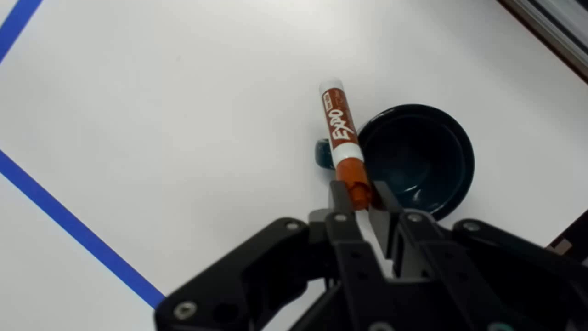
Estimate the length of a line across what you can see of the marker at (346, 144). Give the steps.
True span ≈ 1.7 cm
Edges: (330, 149), (358, 142)
Span in pixels = √((358 - 330)² + (149 - 142)²) = 29 px
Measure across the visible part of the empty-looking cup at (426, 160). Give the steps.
True span ≈ 9.9 cm
Edges: (374, 117), (465, 193)
Span in pixels = √((465 - 374)² + (193 - 117)²) = 119 px
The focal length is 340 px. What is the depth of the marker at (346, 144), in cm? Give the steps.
Distance = focal length · true span / span in pixels = 340 · 1.7 / 29 = 19.9 cm
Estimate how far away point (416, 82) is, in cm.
35.9
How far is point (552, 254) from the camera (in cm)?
10.6
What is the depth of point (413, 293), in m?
0.092
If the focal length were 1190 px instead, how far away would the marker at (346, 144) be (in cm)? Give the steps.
Distance = focal length · true span / span in pixels = 1190 · 1.7 / 29 = 69.8 cm
